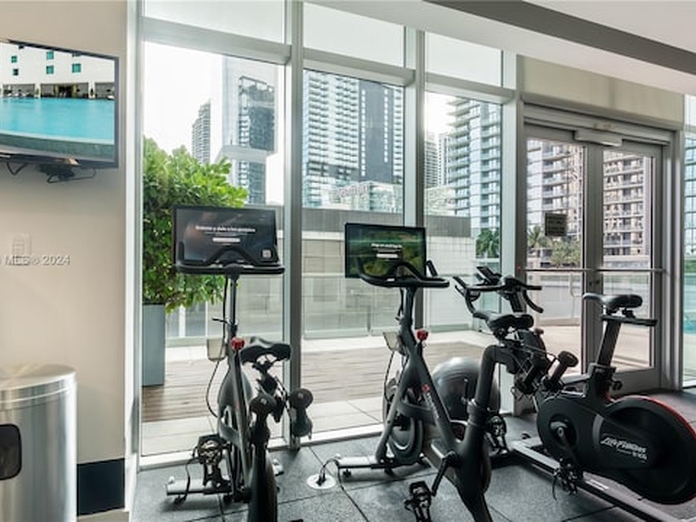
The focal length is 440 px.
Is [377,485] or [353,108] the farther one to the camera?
[353,108]

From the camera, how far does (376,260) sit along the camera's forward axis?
9.23 ft

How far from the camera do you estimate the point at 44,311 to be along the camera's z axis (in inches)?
84.5

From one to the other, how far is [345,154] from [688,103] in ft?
13.2

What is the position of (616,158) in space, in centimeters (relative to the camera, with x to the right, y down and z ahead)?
(278, -106, 456)

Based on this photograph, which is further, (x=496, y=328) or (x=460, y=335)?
(x=460, y=335)

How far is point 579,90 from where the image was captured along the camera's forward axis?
4194mm

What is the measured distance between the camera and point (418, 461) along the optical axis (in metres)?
2.78

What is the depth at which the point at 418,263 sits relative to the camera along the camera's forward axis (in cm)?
297

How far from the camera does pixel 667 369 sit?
4729 mm

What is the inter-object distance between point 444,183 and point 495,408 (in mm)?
1897

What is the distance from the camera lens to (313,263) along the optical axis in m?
3.40

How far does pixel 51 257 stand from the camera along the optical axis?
215 cm

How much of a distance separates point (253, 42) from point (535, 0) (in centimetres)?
202

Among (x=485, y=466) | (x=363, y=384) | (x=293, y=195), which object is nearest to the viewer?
(x=485, y=466)

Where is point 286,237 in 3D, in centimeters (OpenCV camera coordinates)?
(-45, -17, 321)

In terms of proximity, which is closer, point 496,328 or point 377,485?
point 496,328

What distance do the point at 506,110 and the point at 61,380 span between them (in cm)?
383

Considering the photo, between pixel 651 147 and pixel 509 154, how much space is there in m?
2.00

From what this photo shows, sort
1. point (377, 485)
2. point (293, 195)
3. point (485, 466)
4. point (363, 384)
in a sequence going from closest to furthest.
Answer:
point (485, 466), point (377, 485), point (293, 195), point (363, 384)

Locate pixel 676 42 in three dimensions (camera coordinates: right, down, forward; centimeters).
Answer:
(273, -182, 367)

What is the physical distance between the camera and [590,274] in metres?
4.40

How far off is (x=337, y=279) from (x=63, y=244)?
1.89 metres
